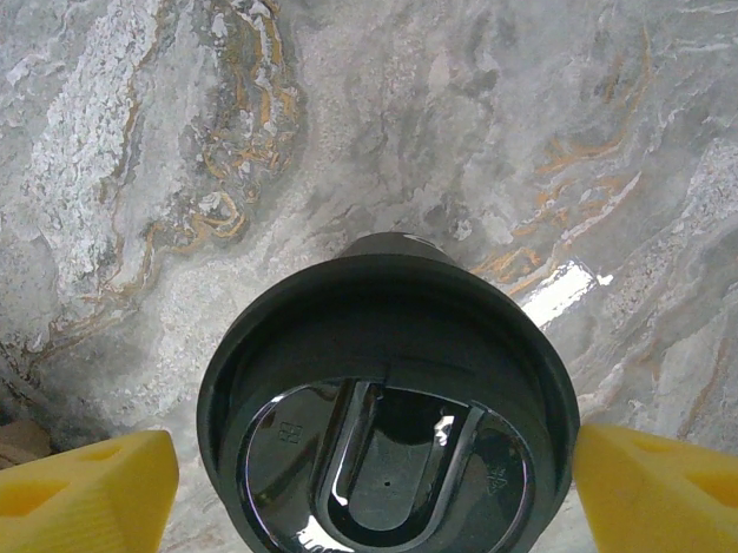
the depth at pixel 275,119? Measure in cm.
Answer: approximately 19.4 cm
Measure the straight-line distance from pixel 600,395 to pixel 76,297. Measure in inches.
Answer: approximately 10.2 in
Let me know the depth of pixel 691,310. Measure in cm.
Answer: approximately 20.7 cm
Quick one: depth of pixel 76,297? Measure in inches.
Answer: approximately 8.8 in
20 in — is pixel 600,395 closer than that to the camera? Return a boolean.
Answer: true
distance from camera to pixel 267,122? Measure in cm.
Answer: approximately 19.5 cm
